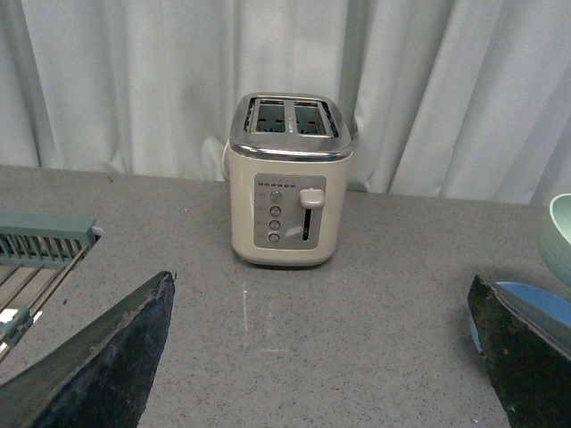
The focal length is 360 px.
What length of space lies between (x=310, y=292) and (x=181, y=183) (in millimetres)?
375

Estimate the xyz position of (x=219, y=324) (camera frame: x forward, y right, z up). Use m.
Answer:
(0.412, -0.077, -0.121)

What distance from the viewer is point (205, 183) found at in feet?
2.310

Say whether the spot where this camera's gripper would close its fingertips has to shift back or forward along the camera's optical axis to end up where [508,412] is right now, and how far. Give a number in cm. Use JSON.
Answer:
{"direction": "back", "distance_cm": 1.8}

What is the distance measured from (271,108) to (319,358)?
13.91 inches

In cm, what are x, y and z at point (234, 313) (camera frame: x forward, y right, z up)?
(42.7, -6.1, -11.3)

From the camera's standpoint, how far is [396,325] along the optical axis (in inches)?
16.79

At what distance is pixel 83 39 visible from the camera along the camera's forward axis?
0.574m

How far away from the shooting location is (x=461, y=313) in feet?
1.472

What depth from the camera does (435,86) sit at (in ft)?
1.865

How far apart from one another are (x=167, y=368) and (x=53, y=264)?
1.096ft

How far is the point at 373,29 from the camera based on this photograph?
52.5 centimetres

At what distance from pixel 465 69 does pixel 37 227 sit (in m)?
0.711

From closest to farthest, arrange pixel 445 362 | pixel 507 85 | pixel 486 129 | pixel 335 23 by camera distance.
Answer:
pixel 445 362 → pixel 335 23 → pixel 507 85 → pixel 486 129

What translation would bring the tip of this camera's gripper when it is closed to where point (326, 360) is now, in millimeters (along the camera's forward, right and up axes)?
(278, 33, -133)

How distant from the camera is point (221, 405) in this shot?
0.332 m

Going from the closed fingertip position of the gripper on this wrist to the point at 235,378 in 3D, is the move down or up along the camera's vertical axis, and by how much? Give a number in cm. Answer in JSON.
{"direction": "down", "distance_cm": 14.1}

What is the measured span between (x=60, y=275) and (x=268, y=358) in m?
0.358

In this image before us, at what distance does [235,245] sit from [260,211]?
75 millimetres

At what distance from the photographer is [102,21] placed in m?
0.573

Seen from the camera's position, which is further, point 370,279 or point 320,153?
point 370,279

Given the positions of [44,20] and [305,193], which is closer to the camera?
[305,193]

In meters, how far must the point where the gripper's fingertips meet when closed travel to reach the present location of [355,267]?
0.425

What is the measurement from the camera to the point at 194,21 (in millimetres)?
556

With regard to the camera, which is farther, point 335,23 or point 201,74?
point 201,74

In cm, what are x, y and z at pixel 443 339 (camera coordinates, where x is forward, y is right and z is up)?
(41.3, 18.5, -14.0)

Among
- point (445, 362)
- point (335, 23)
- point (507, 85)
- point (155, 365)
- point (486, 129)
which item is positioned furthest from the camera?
point (486, 129)
